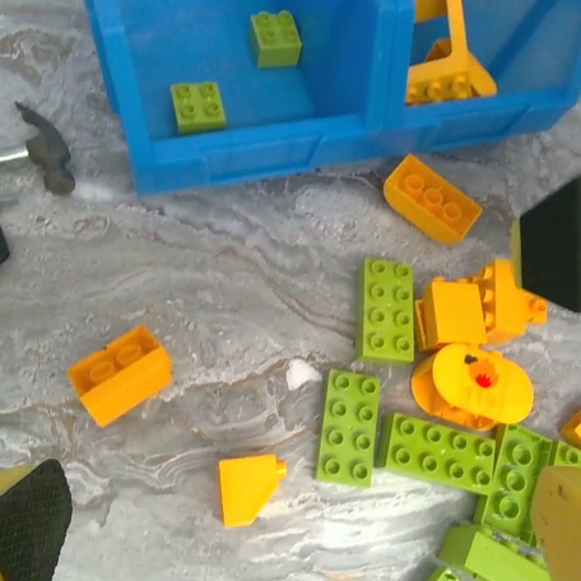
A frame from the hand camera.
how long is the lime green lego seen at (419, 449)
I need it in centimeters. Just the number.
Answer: 6.6
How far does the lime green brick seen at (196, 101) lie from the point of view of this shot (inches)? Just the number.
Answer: 13.0
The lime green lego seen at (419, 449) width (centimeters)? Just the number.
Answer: 3.1
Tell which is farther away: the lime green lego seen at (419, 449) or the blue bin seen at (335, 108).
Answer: blue bin
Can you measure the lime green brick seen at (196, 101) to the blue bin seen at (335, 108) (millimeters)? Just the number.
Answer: 92
